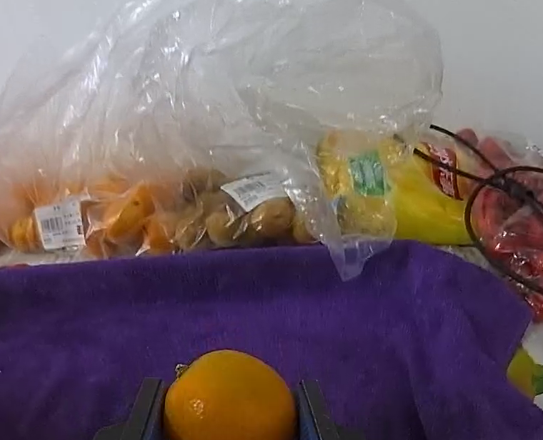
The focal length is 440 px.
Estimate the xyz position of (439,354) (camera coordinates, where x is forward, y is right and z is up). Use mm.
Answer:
(197, 83, -63)

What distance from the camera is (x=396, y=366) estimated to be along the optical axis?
8.48 inches

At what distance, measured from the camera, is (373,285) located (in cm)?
25.1

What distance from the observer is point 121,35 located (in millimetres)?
211

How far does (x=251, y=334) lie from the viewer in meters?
0.249

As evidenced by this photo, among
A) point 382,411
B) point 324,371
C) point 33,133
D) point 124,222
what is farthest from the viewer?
point 124,222

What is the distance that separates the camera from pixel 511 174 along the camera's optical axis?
29.9 centimetres

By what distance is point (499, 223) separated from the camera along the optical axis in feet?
0.886

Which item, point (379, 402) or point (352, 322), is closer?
point (379, 402)

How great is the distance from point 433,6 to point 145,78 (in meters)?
0.272

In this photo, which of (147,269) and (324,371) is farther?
(147,269)

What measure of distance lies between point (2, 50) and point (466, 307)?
18.28 inches

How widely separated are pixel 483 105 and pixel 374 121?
0.749 ft

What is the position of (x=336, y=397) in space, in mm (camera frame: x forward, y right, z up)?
(205, 34, -87)

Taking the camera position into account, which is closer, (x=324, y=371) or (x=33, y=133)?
(x=324, y=371)

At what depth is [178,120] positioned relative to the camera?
0.860 ft

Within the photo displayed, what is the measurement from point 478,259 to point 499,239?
2.0 centimetres

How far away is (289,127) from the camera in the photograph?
10.04 inches

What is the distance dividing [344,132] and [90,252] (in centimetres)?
21.1

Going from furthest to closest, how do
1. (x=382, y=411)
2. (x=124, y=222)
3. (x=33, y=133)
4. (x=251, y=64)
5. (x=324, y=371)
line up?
(x=124, y=222) > (x=33, y=133) > (x=251, y=64) > (x=324, y=371) > (x=382, y=411)

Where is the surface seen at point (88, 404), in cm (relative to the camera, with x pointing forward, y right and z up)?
(20.7, -9.8, -9.8)

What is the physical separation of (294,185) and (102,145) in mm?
136

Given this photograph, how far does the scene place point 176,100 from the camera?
24.6cm
